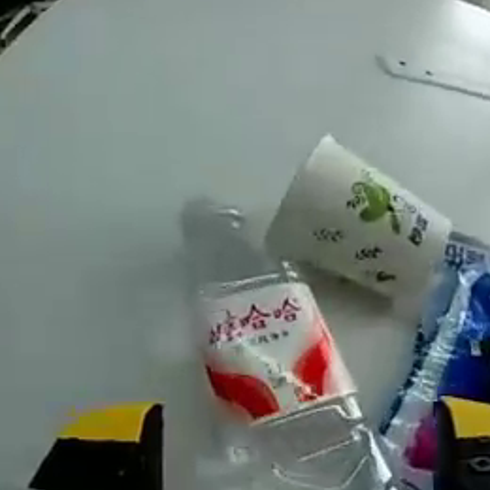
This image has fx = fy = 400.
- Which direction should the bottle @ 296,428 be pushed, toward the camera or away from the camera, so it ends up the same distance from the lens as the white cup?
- Away from the camera
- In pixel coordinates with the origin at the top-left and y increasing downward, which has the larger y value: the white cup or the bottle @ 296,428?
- The bottle
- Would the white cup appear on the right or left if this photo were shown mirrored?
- Left
